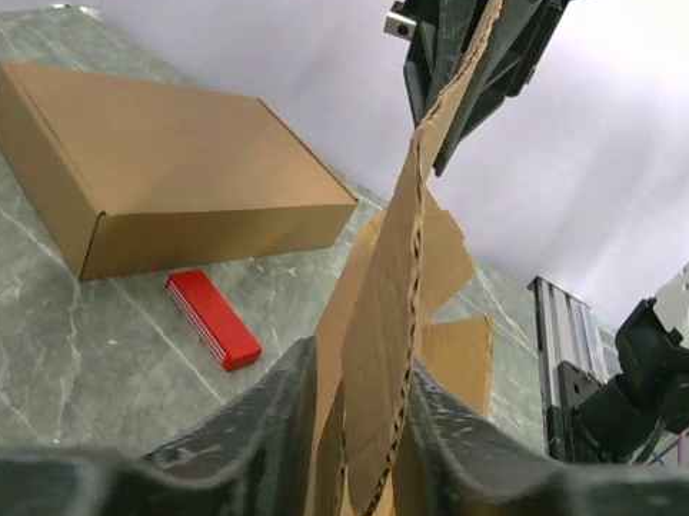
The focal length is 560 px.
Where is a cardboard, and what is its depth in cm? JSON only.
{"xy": [146, 177], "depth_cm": 40.5}
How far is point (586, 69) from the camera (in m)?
0.649
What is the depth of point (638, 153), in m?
0.680
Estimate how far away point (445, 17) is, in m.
0.229
